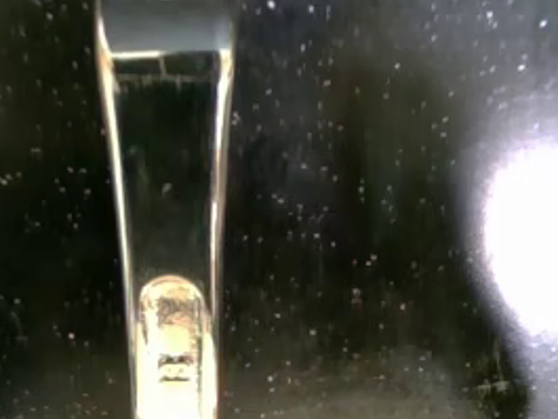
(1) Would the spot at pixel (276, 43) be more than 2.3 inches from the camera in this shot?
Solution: yes
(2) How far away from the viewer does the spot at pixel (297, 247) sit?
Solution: 3.7 inches
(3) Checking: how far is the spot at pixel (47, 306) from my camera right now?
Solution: 3.7 inches
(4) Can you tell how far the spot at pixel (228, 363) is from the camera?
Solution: 3.8 inches
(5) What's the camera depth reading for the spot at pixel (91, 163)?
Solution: 3.5 inches
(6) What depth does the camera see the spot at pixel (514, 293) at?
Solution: 3.9 inches
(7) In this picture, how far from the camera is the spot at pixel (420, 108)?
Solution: 3.6 inches
